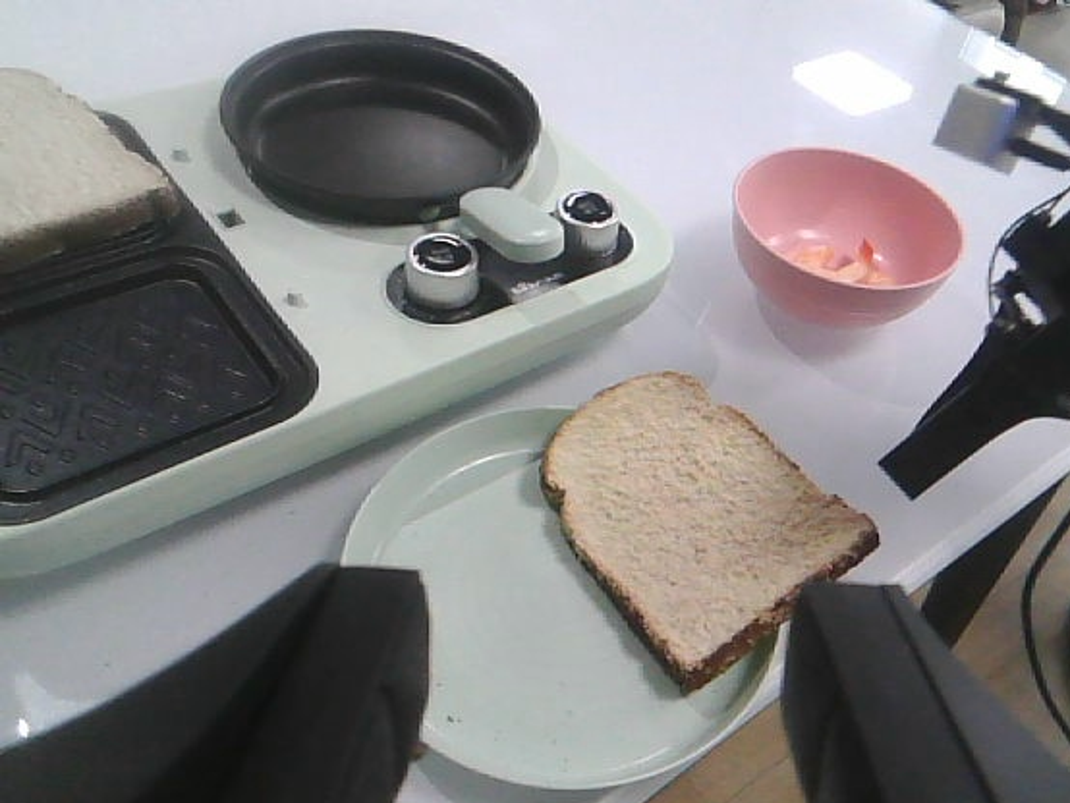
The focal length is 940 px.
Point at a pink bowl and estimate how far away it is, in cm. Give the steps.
Location: (804, 197)
Endpoints: (734, 237), (960, 237)
Size in the image = 960 − 734 = 226 px
True size ≈ 13.6 cm
Depth = focal length × true size ÷ size in the image = 940 × 13.6 ÷ 226 = 56.6 cm
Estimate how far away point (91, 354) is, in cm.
40.1
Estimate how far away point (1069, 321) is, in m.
0.34
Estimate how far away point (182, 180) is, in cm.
47.8
